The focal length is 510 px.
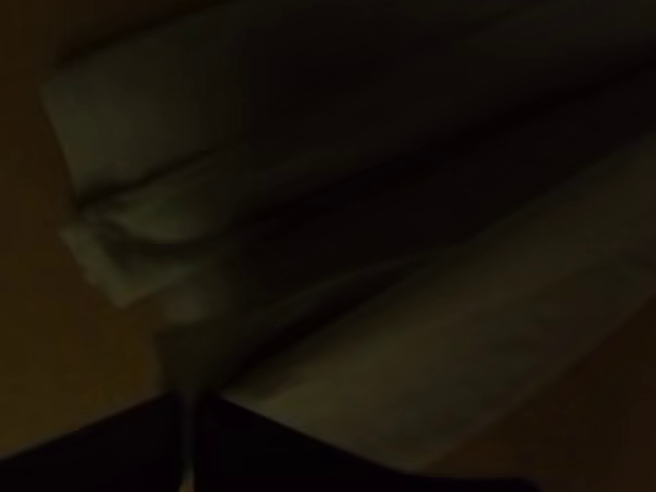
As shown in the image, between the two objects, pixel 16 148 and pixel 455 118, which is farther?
pixel 455 118

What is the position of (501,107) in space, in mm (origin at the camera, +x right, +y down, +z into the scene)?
(84, -63, 220)

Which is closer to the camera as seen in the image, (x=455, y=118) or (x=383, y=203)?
(x=383, y=203)

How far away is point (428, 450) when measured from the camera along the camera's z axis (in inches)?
7.40

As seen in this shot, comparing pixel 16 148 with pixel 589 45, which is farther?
pixel 589 45

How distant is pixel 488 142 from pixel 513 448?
139mm

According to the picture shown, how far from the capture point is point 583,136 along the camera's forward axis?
0.205m

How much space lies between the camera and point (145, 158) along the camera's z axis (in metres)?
0.186

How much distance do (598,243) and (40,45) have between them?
261 mm

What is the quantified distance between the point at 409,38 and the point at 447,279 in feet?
0.354

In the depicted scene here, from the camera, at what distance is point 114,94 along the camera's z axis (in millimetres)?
184

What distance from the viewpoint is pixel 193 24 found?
0.196 meters

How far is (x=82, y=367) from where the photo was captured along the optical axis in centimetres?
18.5

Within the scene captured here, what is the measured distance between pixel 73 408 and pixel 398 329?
0.135 metres

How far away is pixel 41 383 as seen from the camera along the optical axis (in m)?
0.181

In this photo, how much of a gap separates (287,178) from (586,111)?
152 mm

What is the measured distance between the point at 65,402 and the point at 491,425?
18.1 centimetres

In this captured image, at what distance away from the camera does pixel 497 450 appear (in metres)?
0.209

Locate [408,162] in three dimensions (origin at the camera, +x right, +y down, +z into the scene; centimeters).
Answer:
(3.3, -3.3, 20.0)

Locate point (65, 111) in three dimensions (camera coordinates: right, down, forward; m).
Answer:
(-0.103, -0.057, 0.180)

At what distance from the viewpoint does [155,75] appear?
0.617ft
